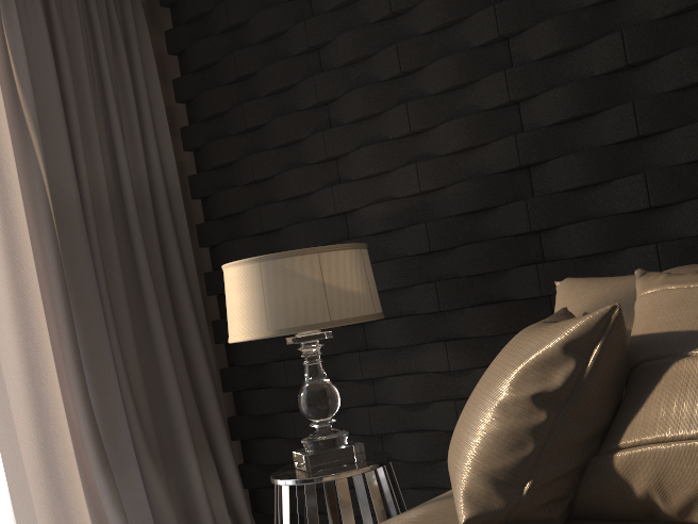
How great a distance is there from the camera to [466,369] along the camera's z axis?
9.90ft

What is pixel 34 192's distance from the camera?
11.2 ft

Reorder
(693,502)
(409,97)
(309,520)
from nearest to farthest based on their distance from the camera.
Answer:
(693,502) → (309,520) → (409,97)

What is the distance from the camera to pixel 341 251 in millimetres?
2668

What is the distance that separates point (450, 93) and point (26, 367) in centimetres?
171

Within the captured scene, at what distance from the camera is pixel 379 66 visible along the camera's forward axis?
3.19 m

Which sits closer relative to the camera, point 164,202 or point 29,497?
point 29,497

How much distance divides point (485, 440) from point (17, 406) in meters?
2.16

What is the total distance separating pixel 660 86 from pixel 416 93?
880 mm

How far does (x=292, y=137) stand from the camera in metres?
3.49

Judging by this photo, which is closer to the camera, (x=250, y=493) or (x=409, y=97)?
(x=409, y=97)

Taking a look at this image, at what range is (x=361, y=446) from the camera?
2752mm

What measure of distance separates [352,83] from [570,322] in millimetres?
1912

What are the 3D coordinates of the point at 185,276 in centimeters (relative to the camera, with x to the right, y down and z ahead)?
(-66, 6, 389)

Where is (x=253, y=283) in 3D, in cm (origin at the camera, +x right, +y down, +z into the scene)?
(-26, 6, 265)

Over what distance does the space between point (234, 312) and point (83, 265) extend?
1049 mm

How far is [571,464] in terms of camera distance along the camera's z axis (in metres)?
1.56

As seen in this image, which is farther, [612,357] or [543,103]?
[543,103]

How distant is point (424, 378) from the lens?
315cm

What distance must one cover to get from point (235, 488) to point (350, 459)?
117 centimetres

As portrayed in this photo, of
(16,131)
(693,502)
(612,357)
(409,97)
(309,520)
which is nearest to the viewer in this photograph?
(693,502)

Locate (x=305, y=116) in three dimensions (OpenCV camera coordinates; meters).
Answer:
(-0.15, -0.53, 3.46)

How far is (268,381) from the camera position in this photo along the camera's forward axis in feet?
12.2
